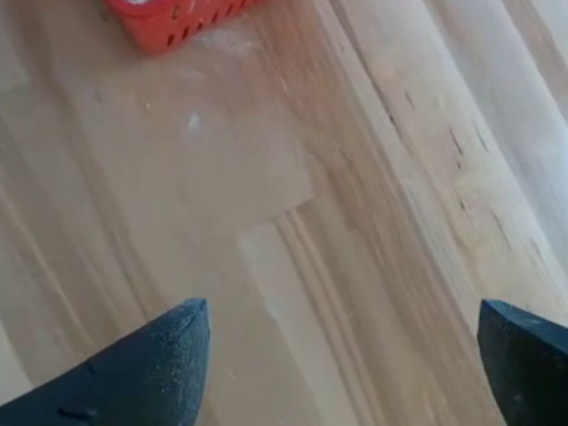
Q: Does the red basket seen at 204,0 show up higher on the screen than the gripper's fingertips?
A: yes
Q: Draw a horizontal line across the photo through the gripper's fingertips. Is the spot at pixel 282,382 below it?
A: yes
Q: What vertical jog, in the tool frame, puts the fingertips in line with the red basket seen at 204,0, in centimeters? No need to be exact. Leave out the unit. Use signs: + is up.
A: 7
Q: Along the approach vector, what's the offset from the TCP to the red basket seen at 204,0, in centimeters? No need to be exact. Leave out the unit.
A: 9
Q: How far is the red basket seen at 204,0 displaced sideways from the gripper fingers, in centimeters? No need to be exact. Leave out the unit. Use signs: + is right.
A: -5
